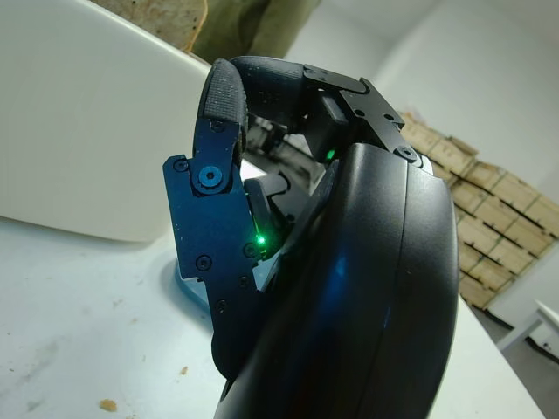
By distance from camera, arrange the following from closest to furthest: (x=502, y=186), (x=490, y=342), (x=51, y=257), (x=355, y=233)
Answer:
(x=355, y=233)
(x=51, y=257)
(x=490, y=342)
(x=502, y=186)

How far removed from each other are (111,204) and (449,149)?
294.2cm

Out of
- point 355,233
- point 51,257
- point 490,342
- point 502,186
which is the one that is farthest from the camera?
point 502,186

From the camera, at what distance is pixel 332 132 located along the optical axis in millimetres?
94

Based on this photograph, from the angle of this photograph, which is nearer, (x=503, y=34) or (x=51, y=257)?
(x=51, y=257)

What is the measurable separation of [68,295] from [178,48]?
195mm

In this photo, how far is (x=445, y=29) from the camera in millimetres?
2420

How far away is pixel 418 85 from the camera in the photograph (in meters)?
2.556

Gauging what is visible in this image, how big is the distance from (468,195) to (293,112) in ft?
9.668

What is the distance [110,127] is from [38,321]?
0.407 ft

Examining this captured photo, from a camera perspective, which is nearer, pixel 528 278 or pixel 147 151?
pixel 147 151

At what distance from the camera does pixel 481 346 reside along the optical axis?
460 millimetres

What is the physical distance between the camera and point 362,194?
5.9 centimetres

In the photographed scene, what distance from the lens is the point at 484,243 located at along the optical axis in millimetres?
2438

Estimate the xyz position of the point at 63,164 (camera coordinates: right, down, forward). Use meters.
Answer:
(-0.140, -0.028, 0.176)

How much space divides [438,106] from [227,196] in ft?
10.220

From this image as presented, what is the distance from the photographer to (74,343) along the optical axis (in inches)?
5.89

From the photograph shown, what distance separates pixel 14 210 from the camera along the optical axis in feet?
0.595

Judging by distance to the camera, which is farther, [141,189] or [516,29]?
[516,29]

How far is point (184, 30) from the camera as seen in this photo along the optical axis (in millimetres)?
201

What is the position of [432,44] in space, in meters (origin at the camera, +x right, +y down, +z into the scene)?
(1.523, -1.543, 2.470)

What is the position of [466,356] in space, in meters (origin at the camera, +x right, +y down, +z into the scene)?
(0.302, 0.233, 0.402)
